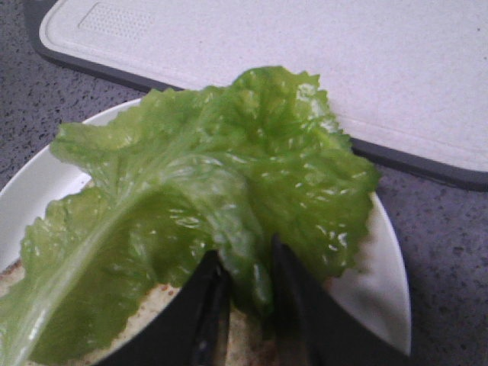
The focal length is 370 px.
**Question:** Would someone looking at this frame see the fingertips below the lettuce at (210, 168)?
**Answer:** yes

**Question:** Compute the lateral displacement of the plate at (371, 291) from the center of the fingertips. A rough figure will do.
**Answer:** right: 2 inches

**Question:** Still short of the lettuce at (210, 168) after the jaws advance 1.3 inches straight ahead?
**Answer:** no

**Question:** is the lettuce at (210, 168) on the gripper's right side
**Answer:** no

